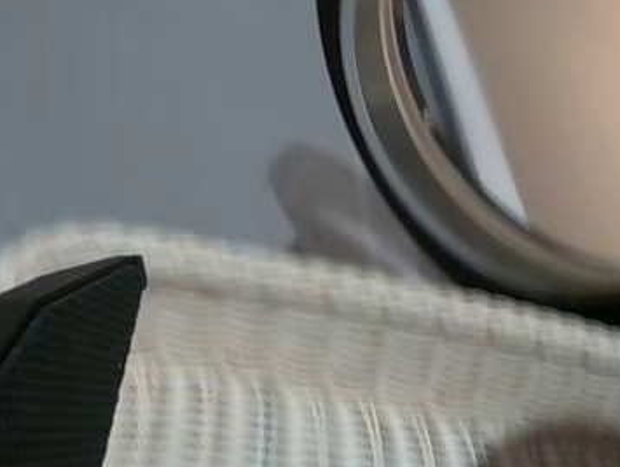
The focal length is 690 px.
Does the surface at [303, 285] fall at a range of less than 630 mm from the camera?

yep

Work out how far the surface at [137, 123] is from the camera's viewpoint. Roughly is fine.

817 mm

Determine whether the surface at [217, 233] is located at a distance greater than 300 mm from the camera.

yep

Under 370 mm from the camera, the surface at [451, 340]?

yep

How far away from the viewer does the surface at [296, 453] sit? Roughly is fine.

283 mm

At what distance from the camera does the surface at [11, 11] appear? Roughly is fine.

905 mm

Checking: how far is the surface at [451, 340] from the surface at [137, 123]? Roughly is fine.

629 mm

